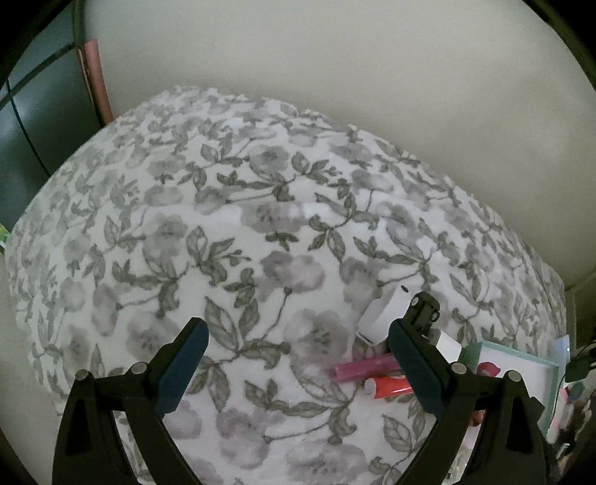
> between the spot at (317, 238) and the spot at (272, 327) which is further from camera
The spot at (317, 238).
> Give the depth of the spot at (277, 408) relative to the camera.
Approximately 167 millimeters.
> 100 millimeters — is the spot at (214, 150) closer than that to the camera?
No.
